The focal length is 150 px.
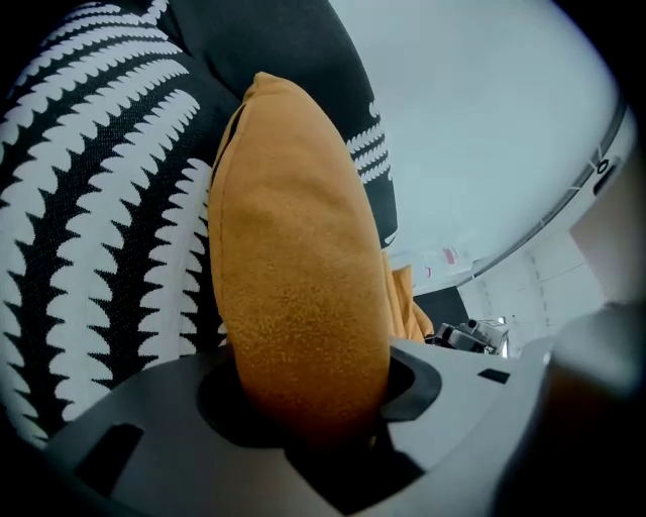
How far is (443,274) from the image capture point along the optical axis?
983mm

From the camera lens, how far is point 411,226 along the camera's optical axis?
2.745 feet

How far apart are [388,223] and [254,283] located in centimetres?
77.0

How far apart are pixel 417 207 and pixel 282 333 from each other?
877 millimetres

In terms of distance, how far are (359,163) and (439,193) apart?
524mm

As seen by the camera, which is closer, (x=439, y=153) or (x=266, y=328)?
(x=266, y=328)

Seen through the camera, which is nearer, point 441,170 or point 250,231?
point 250,231

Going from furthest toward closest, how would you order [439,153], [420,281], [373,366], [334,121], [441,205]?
[420,281] → [441,205] → [439,153] → [334,121] → [373,366]

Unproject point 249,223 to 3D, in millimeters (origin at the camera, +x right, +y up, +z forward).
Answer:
(-39, 19, 79)

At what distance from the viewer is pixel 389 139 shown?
1.333 ft

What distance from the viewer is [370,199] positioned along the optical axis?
54.8 centimetres

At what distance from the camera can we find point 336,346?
6.9 centimetres

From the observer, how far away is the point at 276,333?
70 millimetres

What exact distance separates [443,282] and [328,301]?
1.272 metres

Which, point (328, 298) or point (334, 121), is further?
point (334, 121)

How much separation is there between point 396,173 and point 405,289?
0.576 m

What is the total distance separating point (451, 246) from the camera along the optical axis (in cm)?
100.4

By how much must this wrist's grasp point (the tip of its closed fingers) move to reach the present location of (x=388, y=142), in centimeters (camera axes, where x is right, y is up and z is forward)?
(22.1, 44.4, 30.5)

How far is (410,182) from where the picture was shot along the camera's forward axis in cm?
56.4

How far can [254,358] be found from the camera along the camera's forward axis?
2.65 inches

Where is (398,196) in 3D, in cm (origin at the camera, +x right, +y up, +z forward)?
(36.0, 28.8, 62.8)

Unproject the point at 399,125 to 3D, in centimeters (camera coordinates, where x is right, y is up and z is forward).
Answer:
(25.2, 42.4, 36.0)

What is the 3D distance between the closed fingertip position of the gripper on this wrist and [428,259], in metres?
1.266

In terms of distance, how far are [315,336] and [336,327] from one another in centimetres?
1.1

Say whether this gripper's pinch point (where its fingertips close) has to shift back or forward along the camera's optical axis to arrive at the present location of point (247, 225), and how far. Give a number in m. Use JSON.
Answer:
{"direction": "back", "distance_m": 0.031}

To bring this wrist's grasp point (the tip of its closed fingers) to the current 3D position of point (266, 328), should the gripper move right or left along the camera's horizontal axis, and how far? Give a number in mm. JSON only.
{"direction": "left", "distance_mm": 34}

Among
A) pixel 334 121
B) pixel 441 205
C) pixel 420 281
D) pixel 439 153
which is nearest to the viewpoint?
pixel 334 121
